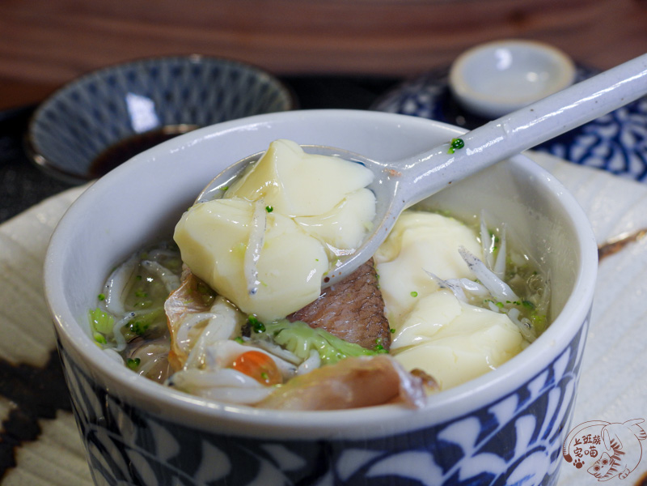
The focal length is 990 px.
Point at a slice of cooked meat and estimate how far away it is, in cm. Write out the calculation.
Location: (350, 385)
Edges: (256, 405), (421, 381)
Span in the image = √((421 − 256)² + (405 − 381)²) = 167 px
Real span ≈ 2.4 cm
Depth = focal length × real span ÷ span in the image = 990 × 2.4 ÷ 167 = 14.2 cm
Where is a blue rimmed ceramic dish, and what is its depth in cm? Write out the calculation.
Location: (143, 111)
Edges: (27, 142), (274, 77)
Span in the image = √((274 − 27)² + (142 − 77)²) = 255 px
Real span ≈ 9.0 cm
Depth = focal length × real span ÷ span in the image = 990 × 9.0 ÷ 255 = 34.9 cm
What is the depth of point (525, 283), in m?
0.193
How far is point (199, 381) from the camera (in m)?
0.146
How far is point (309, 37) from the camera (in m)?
0.432
